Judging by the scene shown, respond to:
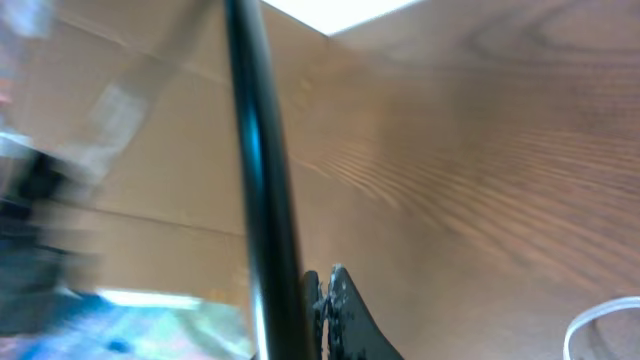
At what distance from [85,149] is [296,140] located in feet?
1.598

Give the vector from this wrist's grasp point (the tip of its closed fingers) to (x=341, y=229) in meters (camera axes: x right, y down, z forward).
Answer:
(0.044, 0.057, 0.490)

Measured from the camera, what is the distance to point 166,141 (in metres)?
0.783

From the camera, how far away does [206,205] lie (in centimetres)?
85.5

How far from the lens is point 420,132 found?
1.555 feet

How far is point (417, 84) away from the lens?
0.508 metres

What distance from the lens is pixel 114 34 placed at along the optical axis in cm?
69.6

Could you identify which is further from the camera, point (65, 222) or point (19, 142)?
point (65, 222)

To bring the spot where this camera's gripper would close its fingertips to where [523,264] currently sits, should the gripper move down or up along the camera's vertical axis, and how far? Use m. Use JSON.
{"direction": "down", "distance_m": 0.048}

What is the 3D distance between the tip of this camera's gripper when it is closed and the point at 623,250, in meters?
0.286

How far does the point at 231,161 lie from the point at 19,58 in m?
0.469

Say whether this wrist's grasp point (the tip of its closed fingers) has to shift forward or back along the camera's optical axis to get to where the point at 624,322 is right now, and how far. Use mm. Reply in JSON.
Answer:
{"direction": "forward", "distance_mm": 146}

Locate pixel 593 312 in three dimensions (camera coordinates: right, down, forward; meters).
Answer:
(0.221, 0.107, 0.257)

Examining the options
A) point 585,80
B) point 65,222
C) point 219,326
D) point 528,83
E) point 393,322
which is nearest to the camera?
point 585,80

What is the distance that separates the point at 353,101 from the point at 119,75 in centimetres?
52.2

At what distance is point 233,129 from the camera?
84.0 centimetres

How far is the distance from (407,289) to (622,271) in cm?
22.2

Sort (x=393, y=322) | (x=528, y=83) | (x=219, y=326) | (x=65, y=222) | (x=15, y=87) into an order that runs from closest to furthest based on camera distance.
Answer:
1. (x=528, y=83)
2. (x=393, y=322)
3. (x=15, y=87)
4. (x=65, y=222)
5. (x=219, y=326)

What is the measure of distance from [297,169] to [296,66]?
0.286 metres

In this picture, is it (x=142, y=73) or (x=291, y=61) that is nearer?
(x=142, y=73)

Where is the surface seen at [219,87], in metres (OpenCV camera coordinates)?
(-0.243, -0.226, 0.805)

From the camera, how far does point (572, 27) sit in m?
0.325

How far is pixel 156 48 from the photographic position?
0.733 meters

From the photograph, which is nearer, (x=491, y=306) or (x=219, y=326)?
(x=491, y=306)

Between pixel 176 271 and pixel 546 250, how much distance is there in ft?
2.747

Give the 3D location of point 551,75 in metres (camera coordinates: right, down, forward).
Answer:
(0.242, -0.106, 0.332)

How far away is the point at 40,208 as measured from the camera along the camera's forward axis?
0.814 ft
